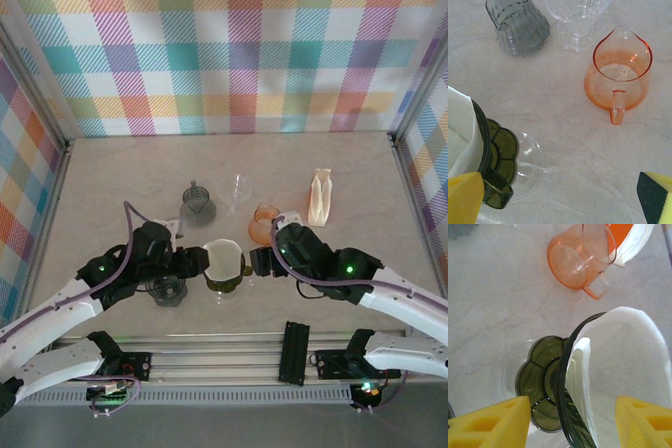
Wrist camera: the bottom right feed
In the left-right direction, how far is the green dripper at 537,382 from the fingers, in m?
0.032m to the left
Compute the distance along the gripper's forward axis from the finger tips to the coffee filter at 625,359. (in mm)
approx. 60mm
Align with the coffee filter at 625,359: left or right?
right
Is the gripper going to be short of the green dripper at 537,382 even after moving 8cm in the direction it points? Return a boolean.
false
